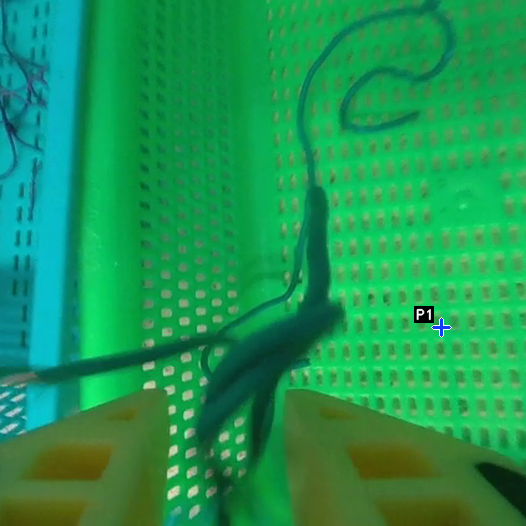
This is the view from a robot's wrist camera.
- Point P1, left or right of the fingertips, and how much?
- 3.7 inches right
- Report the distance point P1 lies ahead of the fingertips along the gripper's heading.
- 4.0 inches
